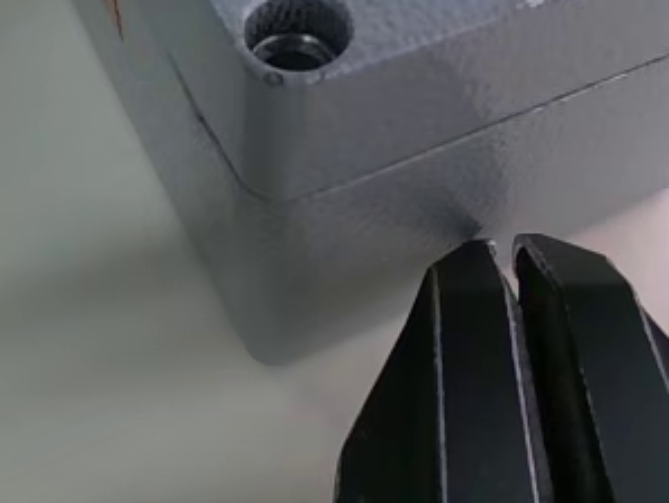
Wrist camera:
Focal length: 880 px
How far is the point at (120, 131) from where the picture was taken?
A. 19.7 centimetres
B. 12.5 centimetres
B.
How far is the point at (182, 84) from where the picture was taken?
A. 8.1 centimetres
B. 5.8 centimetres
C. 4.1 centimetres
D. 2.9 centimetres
A.
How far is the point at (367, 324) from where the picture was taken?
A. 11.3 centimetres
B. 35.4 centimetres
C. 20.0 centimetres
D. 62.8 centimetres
A.
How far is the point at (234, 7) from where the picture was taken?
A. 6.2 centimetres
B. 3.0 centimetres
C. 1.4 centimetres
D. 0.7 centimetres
A.
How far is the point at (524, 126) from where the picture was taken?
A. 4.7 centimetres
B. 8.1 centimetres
B.
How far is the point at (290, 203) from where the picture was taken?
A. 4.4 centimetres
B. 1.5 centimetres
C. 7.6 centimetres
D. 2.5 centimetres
C.
